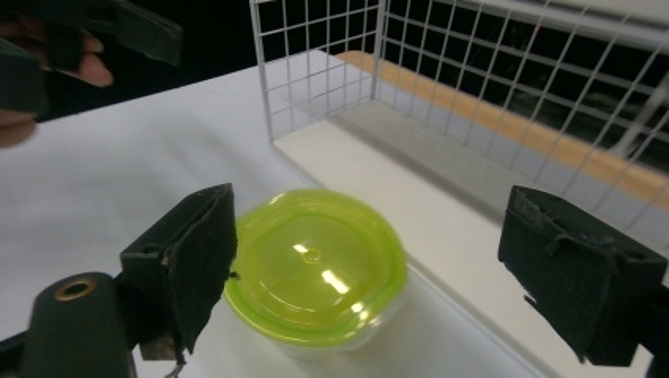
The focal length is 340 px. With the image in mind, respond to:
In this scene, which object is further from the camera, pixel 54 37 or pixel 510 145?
pixel 510 145

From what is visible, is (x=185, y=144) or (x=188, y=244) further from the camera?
(x=185, y=144)

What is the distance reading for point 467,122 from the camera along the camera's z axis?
0.396 metres

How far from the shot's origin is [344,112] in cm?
41.0

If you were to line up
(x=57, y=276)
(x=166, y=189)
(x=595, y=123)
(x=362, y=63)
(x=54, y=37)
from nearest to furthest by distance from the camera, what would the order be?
(x=54, y=37), (x=57, y=276), (x=166, y=189), (x=362, y=63), (x=595, y=123)

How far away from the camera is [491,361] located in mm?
213

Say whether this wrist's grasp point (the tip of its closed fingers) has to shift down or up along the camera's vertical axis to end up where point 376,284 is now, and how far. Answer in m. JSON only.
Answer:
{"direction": "down", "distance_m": 0.045}

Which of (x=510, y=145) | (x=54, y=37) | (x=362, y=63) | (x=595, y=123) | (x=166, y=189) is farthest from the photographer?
(x=595, y=123)

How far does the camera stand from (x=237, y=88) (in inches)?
19.19

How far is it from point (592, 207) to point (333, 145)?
0.248m

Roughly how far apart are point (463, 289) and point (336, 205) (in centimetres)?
10.5

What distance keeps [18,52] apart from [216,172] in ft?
0.744

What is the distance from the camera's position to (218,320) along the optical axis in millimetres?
230

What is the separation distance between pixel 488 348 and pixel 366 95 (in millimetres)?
353

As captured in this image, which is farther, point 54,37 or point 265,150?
point 265,150

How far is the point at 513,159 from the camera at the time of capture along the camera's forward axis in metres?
0.351

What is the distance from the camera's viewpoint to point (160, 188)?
32.8cm

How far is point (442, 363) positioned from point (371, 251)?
85mm

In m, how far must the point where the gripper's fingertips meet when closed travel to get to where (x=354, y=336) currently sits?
0.079

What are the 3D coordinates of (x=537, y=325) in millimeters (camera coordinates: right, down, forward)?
(129, 87, 215)

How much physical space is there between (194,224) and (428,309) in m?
0.208

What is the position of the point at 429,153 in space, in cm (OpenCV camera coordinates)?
(9.8, -3.6, 35.2)

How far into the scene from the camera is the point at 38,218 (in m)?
0.296

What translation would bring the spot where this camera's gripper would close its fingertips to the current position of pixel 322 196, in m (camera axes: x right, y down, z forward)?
(-0.016, -0.001, 0.119)

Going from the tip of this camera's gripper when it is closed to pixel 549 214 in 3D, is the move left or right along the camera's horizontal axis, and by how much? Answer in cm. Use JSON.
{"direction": "right", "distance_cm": 3.5}

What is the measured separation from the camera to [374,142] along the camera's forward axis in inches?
14.36

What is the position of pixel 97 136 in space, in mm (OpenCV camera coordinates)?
(-273, -60, 392)
